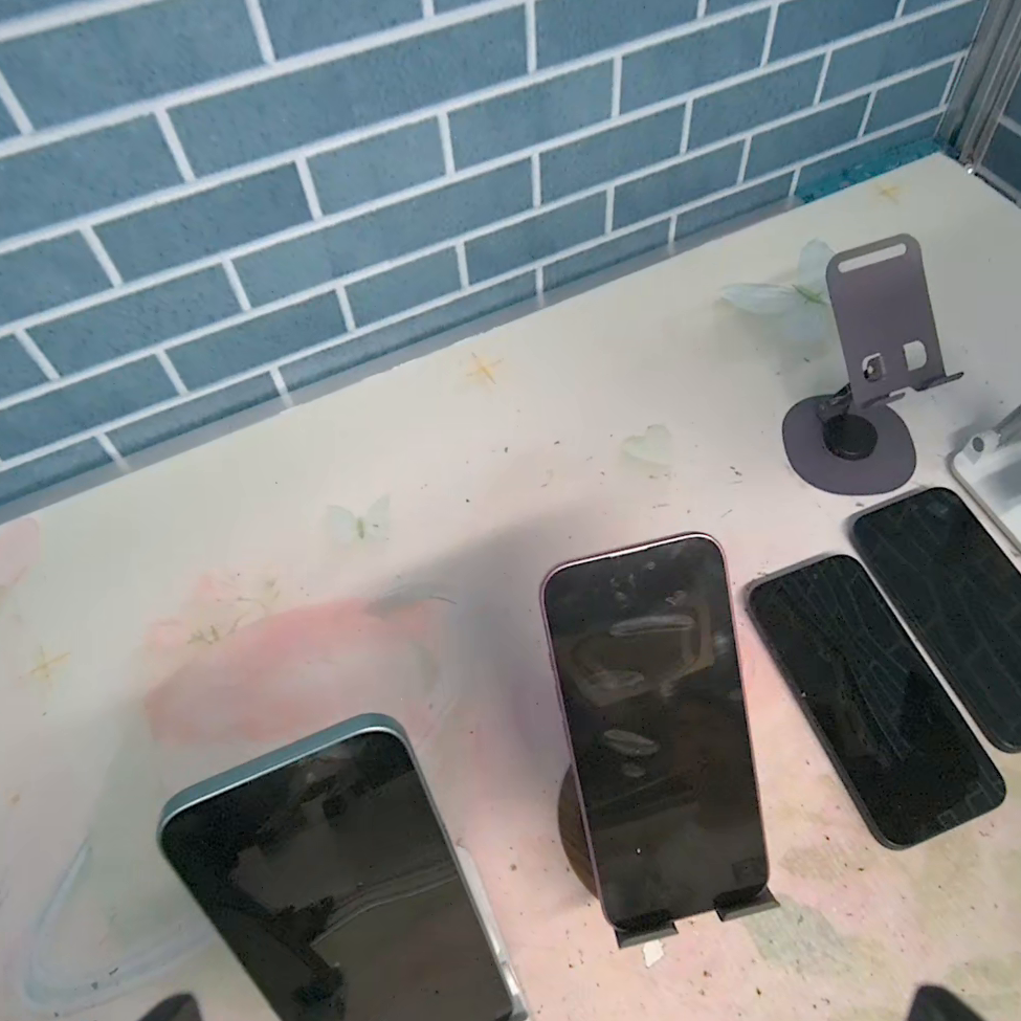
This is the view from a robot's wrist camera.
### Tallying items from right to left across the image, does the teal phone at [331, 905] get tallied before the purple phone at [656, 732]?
no

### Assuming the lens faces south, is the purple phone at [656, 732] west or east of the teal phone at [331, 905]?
west

